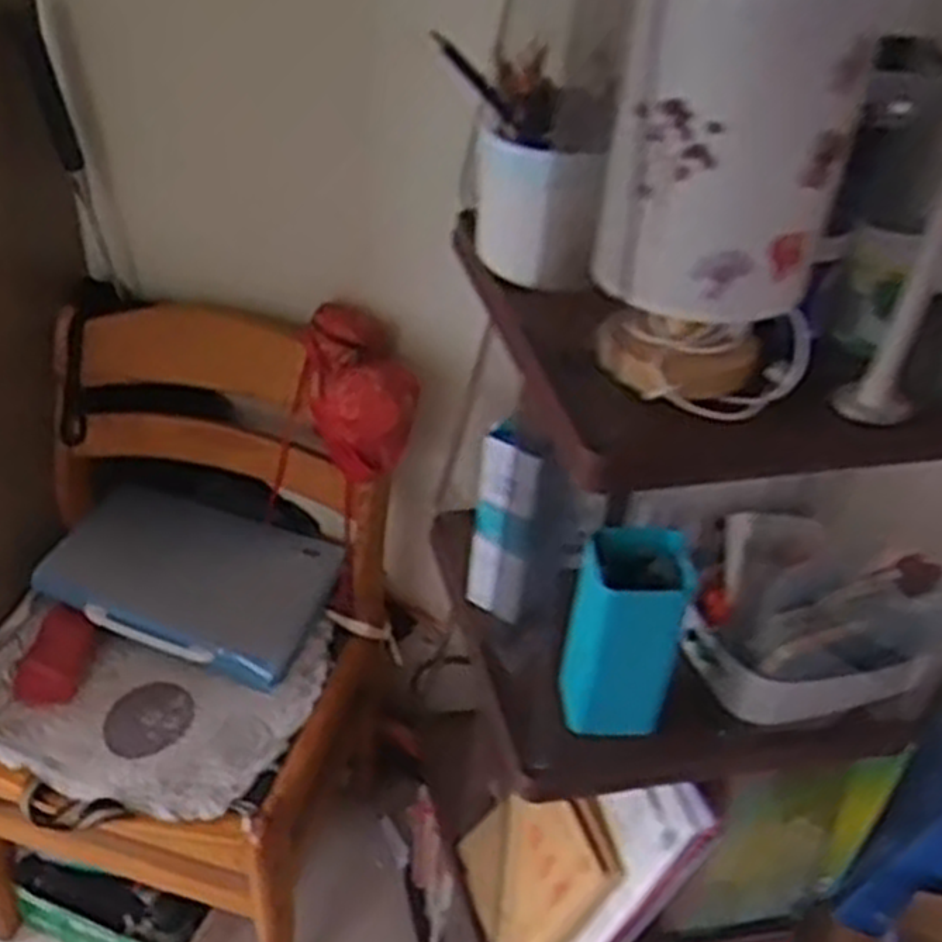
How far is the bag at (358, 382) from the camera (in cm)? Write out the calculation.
Endpoints: (314, 313), (396, 466)
Real size ≈ 19.6 cm
Apparent size = √((396 - 314)² + (466 - 313)²) = 174 px
Focal length ≈ 1110 px
Distance = focal length · real size / apparent size = 1110 · 19.6 / 174 = 125.0 cm
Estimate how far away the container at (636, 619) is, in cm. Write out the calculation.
Endpoints: (647, 526), (606, 738)
Real size ≈ 17.7 cm
Apparent size = √((647 - 606)² + (738 - 526)²) = 216 px
Distance = focal length · real size / apparent size = 1110 · 17.7 / 216 = 91.0 cm
